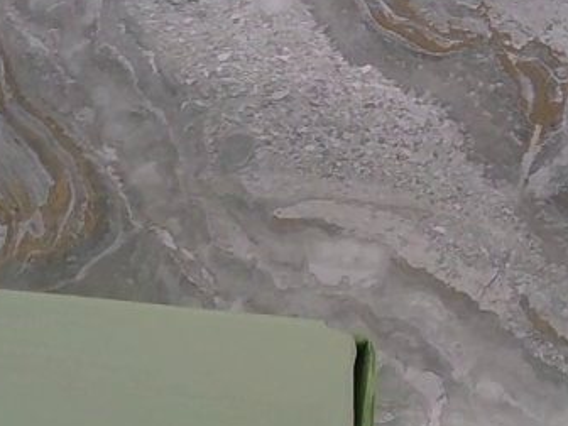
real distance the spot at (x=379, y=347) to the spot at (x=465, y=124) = 7.7 cm.
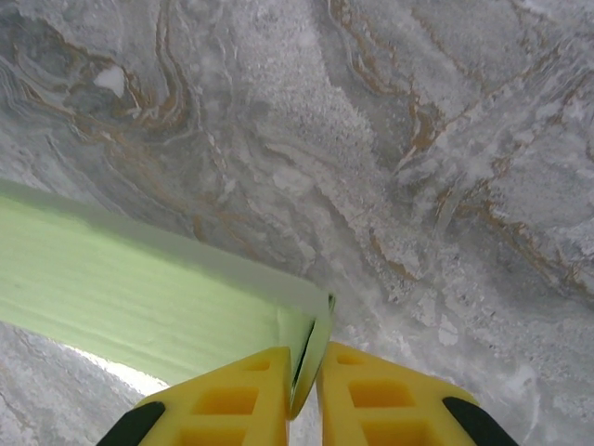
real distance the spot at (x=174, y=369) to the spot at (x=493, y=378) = 17.1 cm.
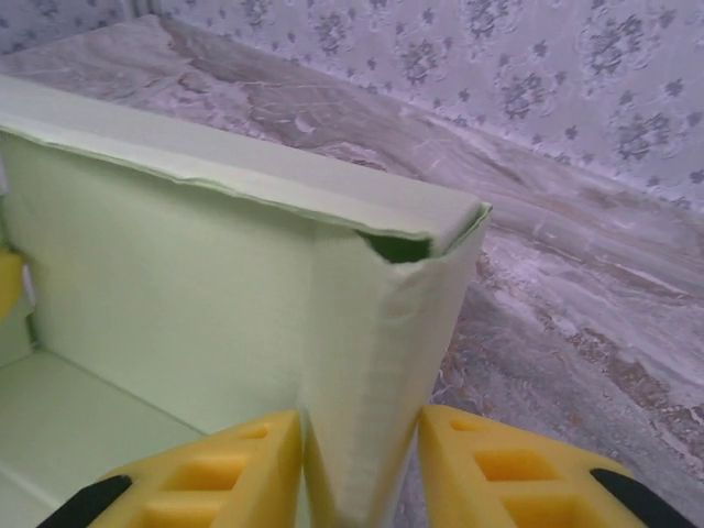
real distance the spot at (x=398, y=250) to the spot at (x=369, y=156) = 34.4 cm.
